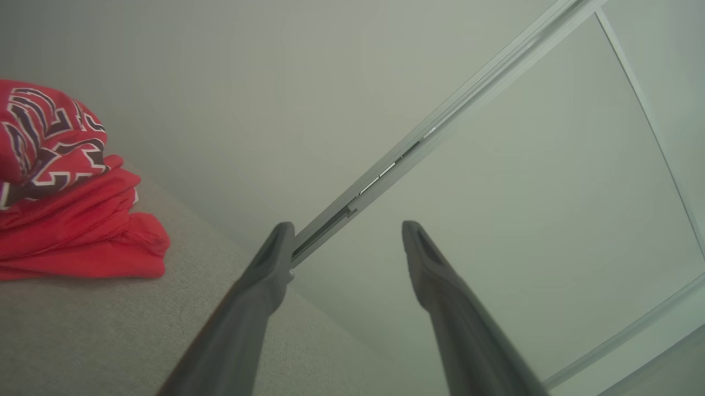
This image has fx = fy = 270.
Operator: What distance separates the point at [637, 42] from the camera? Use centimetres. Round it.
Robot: 59 cm
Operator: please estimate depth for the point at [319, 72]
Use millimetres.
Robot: 587 mm
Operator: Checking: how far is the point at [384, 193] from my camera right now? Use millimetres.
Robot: 703 mm
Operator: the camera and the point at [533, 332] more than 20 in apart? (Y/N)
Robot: Y
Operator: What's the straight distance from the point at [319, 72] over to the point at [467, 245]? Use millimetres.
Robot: 589 mm
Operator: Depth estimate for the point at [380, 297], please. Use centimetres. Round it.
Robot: 81 cm
